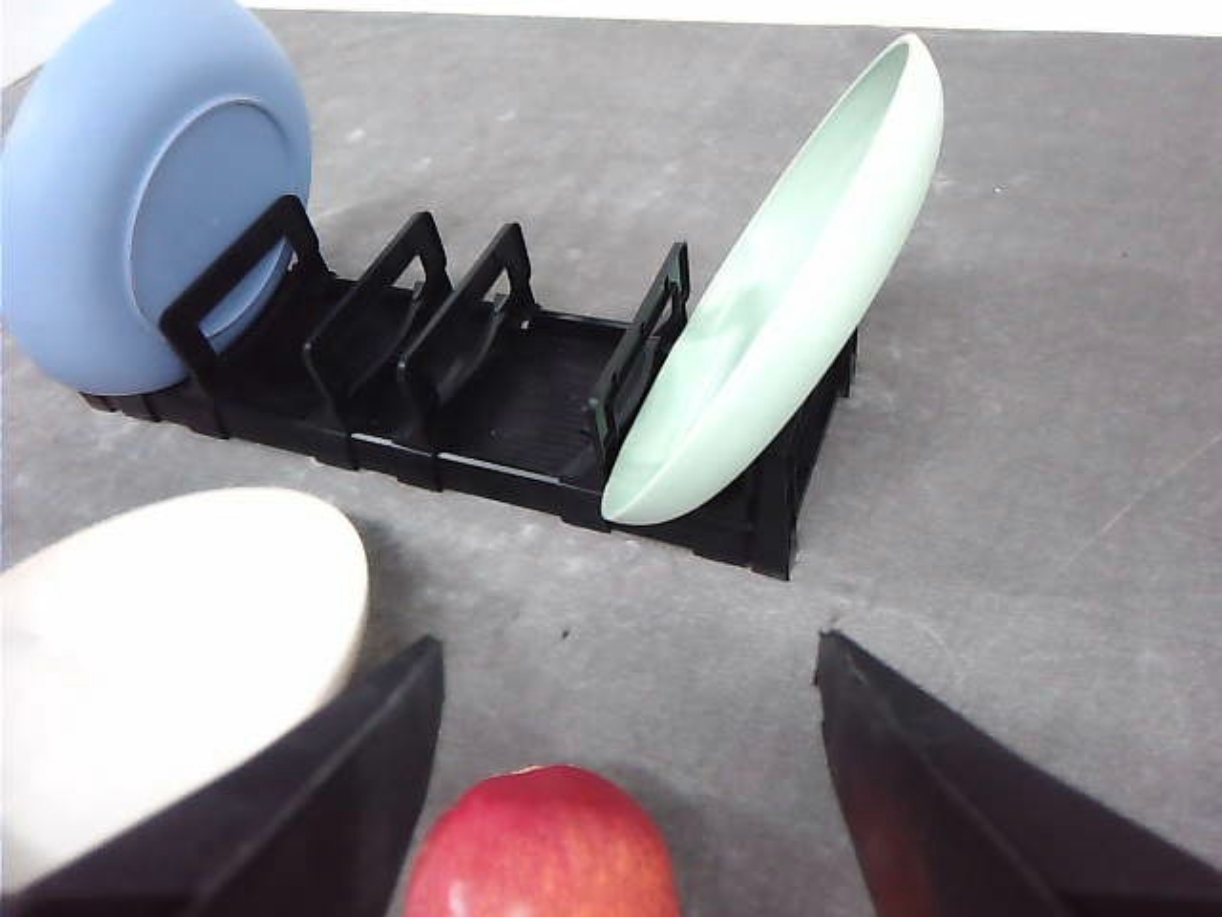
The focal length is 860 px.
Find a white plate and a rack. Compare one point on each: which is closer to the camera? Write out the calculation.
White plate: at (804, 272), depth: about 23.7 cm
Rack: at (440, 383), depth: about 40.8 cm
Compare the depths: 23.7 < 40.8
Answer: white plate
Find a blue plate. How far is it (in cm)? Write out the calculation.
Location: (159, 132)
Edge pixels: (21, 105), (226, 245)
Size in pixels = sqrt((226 - 21)^2 + (245 - 105)^2) = 248 px
Real size: about 10.7 cm
Depth = focal length * real size / size in pixels = 860 * 10.7 / 248 = 37.1 cm
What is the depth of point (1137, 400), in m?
0.386
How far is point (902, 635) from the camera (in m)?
0.330
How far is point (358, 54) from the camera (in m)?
0.768
